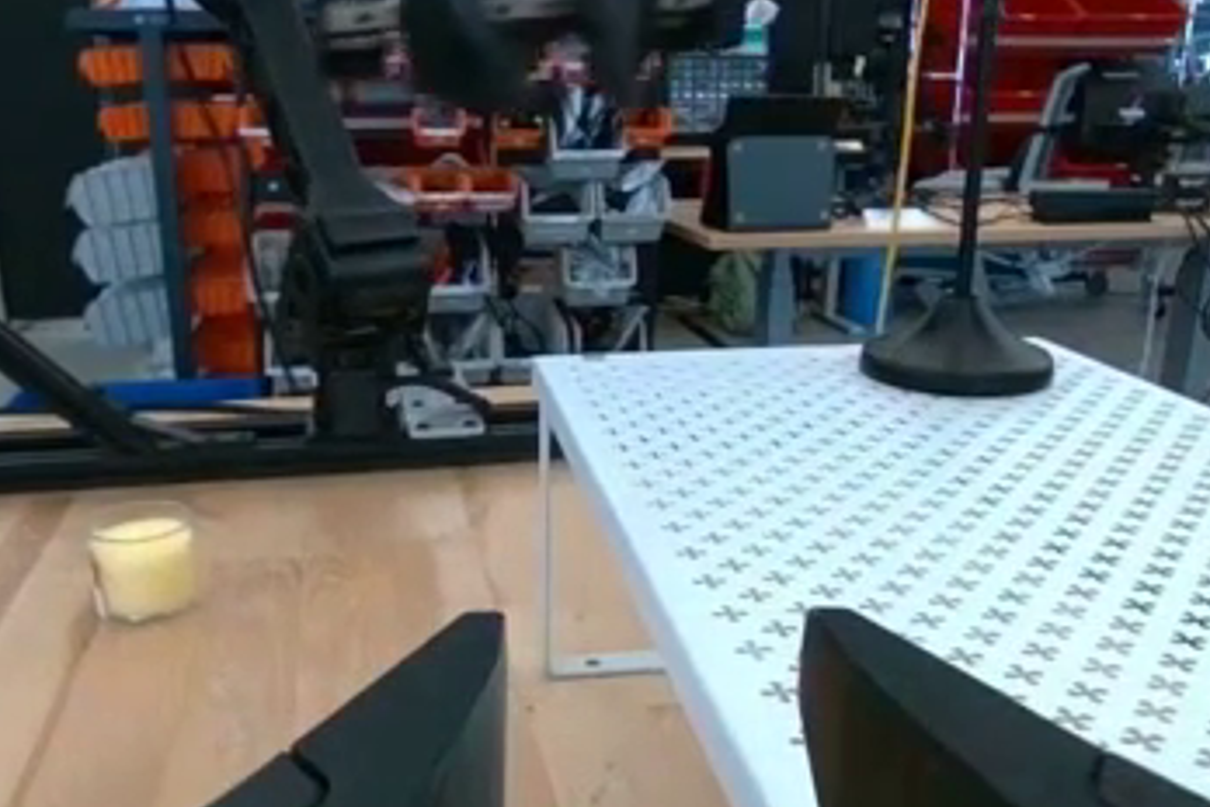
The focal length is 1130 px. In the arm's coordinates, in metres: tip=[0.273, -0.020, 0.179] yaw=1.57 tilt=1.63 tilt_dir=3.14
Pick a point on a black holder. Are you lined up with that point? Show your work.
Black holder: at (950, 353)
Where the gripper would land if it went straight down: below the image
Gap right in the image ≈ 0.133 m
Gap up in the image ≈ 0.290 m
Image right, in the arm's axes = (cos(yaw), sin(yaw)) = (cos(1.57), sin(1.57)) = (0.001, 1.000)
Image up, in the arm's axes = (-sin(yaw), cos(yaw)) = (-1.000, 0.001)
Move = gap right × image right + gap up × image up = 0.133 × (0.001, 1.000) + 0.290 × (-1.000, 0.001) = (-0.290, 0.133) m
Target = tip + move = (0.273, -0.020) + (-0.290, 0.133) = (-0.017, 0.113) m
Distance to move = √((-0.290)² + 0.133²) = 0.319 m
Lined up (within 0.02 m)? 0.319 ≥ 0.02, so no
